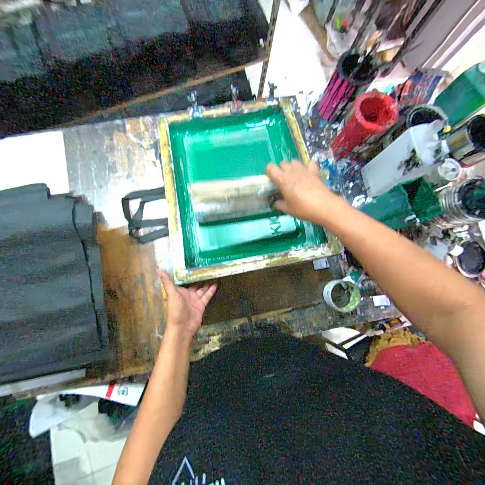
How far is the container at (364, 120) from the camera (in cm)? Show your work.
Opposite edges: (330, 146), (396, 103)
Real size ≈ 21.9 cm
Size in pixels = √((396 − 330)² + (146 − 103)²) = 79 px
Focal length ≈ 220 px
Distance = focal length × real size ÷ size in pixels = 220 × 21.9 ÷ 79 = 61.0 cm
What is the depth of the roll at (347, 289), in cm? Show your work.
Opposite edges: (322, 296), (361, 296)
Real size ≈ 10.8 cm
Size in pixels = 361 − 322 = 39 px
Distance = focal length × real size ÷ size in pixels = 220 × 10.8 ÷ 39 = 60.9 cm
